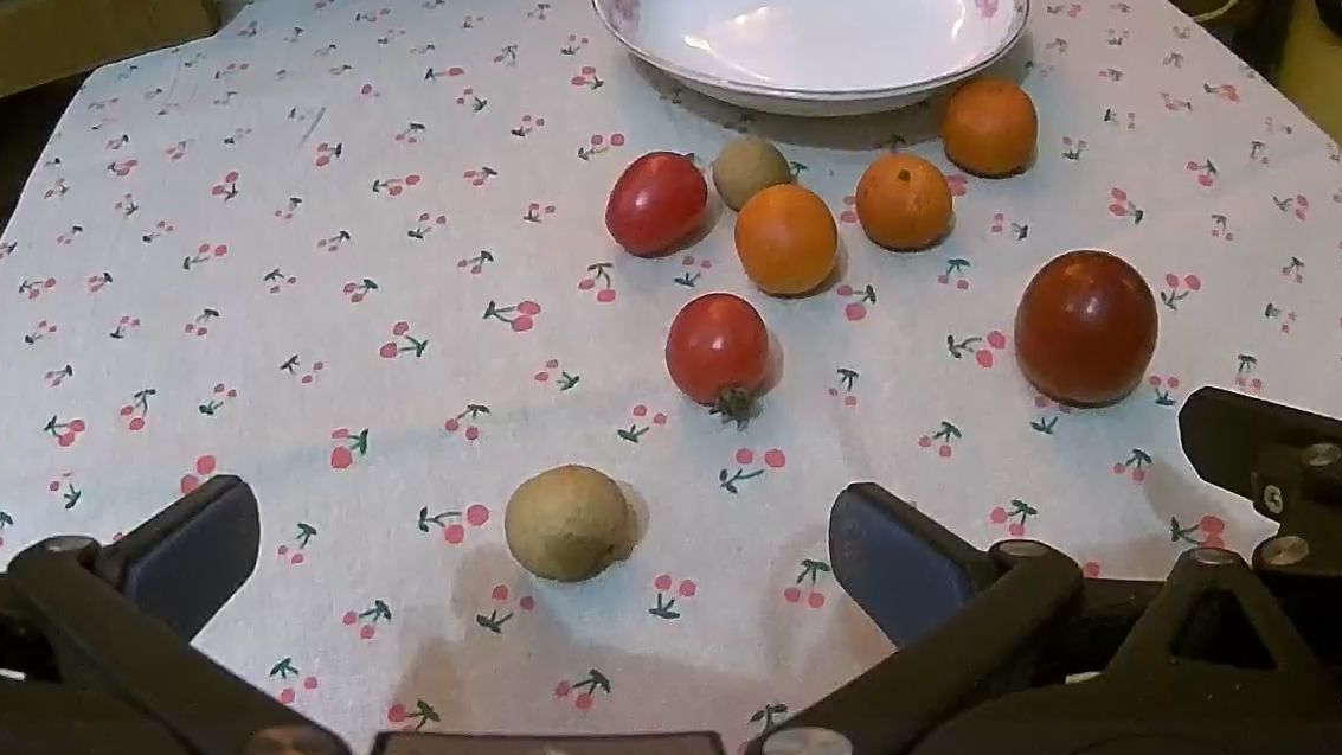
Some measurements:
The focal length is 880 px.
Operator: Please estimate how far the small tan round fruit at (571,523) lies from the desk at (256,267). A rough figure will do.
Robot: approx. 170 mm
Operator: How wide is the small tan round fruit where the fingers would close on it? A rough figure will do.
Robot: approx. 33 mm
